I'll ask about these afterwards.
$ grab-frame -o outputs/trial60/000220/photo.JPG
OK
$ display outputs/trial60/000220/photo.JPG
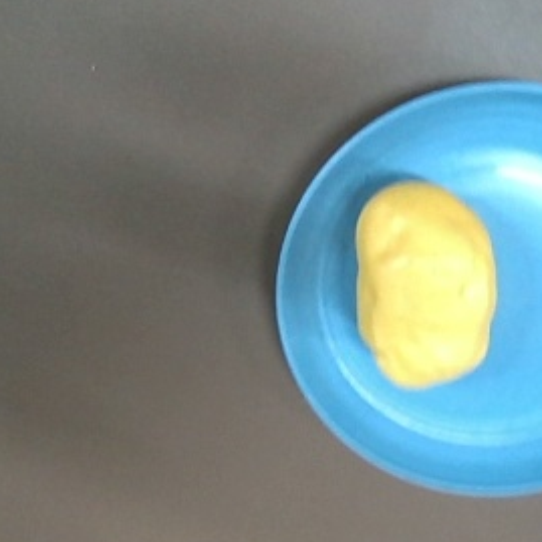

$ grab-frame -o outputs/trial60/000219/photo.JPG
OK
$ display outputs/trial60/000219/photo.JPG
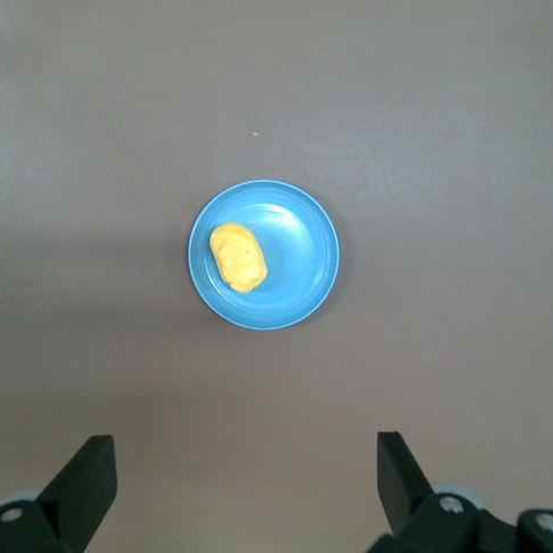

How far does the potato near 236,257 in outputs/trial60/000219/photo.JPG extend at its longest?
88 millimetres
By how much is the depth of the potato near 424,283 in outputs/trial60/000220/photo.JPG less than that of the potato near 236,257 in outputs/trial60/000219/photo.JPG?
230 millimetres
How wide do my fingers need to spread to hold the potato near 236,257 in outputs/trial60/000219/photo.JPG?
59 millimetres
